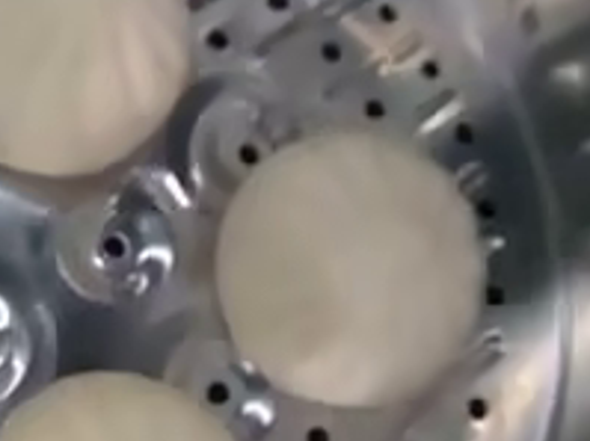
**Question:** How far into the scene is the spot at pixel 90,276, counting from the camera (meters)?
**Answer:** 0.273 m

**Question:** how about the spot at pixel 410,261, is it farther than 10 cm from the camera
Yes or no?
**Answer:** yes

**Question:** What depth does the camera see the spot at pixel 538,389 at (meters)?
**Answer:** 0.299 m

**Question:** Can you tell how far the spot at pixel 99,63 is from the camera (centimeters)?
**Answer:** 24.9 cm

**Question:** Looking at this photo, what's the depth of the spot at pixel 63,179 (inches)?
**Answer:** 10.9 in

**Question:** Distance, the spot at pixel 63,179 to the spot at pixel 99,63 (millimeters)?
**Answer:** 42 mm

